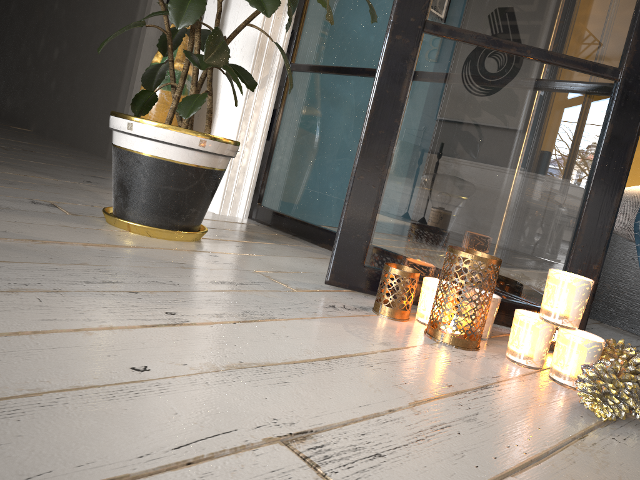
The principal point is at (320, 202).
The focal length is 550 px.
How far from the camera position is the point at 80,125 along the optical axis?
381 cm

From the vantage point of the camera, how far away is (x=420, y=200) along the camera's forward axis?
1324mm

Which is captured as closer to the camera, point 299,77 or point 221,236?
point 221,236

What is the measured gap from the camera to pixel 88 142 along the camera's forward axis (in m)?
3.69

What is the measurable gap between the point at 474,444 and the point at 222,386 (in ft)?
1.04

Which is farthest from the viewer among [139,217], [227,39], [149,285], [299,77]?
[299,77]

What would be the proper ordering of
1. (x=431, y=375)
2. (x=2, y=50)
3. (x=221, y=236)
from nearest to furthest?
(x=431, y=375)
(x=221, y=236)
(x=2, y=50)

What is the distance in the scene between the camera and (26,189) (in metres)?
1.69

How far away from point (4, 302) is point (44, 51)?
4340mm

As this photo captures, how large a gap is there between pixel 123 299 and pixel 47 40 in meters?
4.28

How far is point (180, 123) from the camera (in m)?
1.63

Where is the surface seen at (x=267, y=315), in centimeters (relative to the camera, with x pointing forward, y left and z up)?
(100, 9, -20)

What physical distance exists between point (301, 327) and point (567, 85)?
2.82ft

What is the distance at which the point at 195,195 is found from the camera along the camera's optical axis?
1473 millimetres

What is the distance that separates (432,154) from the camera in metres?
1.32

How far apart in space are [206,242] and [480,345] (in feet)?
2.61

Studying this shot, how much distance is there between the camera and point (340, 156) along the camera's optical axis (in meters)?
1.97

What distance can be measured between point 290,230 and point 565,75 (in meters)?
1.12

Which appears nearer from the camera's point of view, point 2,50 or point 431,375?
point 431,375

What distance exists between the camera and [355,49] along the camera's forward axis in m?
1.99

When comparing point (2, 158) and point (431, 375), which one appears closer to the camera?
point (431, 375)

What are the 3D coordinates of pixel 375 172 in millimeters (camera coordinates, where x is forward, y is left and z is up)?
(1307, -132, 70)

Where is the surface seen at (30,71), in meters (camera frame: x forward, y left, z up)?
(4.66, 2.44, 1.10)
